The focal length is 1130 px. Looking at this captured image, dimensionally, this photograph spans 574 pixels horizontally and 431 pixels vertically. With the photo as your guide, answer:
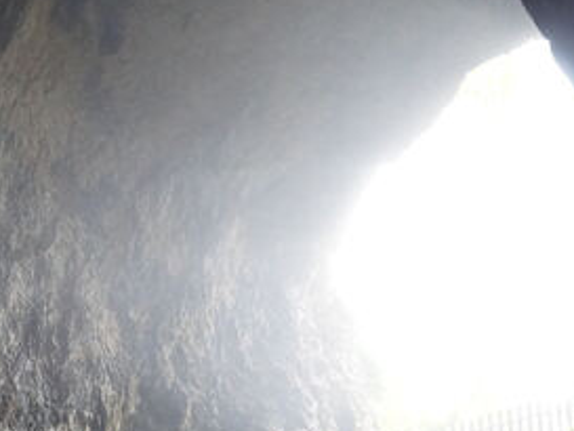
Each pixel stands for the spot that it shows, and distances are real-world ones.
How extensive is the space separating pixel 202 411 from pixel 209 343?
948mm

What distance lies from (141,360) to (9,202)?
3.44 metres

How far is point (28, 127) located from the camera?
11.0m

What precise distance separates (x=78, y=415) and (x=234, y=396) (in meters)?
3.56

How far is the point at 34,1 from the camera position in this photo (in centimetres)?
1001

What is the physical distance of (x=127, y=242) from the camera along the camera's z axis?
43.4ft

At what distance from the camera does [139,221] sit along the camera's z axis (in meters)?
13.4

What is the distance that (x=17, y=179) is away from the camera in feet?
36.0

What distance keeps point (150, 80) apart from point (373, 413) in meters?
8.63

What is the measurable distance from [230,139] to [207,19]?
2.17 meters

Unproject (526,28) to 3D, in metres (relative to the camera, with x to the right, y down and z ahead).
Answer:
(3.13, -2.45, 14.63)

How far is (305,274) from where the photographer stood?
17785 mm

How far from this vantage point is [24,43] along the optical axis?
33.5 feet

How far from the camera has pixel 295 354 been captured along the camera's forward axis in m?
17.0

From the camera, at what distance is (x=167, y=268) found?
14.2 meters

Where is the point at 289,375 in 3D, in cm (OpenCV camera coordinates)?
(4, 235, 1659)

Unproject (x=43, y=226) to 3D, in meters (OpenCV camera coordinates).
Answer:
(-2.46, 0.11, 11.51)
